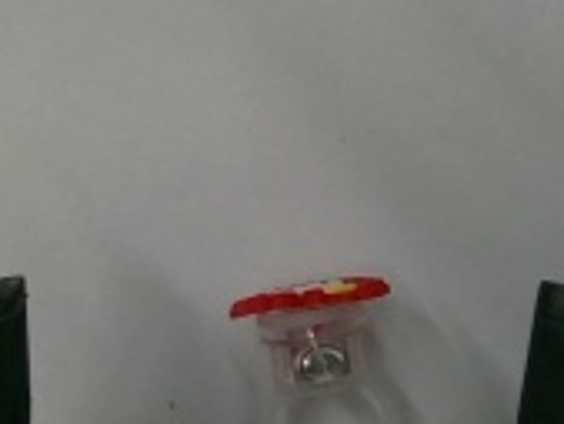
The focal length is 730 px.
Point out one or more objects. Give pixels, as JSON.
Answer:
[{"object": "ring", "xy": [322, 382]}]

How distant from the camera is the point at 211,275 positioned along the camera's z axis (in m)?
0.125

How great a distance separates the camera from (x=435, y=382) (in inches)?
4.57

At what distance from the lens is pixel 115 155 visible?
0.134m

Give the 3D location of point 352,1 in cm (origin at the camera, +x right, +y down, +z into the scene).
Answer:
(1.2, -3.9, 14.1)

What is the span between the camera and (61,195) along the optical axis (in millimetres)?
132

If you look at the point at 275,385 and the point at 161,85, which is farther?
the point at 161,85

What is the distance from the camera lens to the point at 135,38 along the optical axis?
0.142 m

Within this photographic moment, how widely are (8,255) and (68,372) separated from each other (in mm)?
25

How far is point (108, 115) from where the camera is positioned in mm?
137

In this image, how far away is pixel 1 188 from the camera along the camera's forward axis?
133mm

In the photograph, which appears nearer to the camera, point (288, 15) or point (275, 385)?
point (275, 385)

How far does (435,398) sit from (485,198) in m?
0.035

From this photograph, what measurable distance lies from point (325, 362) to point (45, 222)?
0.057m

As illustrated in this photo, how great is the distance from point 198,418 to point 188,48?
0.228 feet

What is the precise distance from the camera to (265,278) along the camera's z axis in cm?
12.4

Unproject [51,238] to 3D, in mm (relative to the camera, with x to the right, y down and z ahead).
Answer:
(-42, 5, 129)
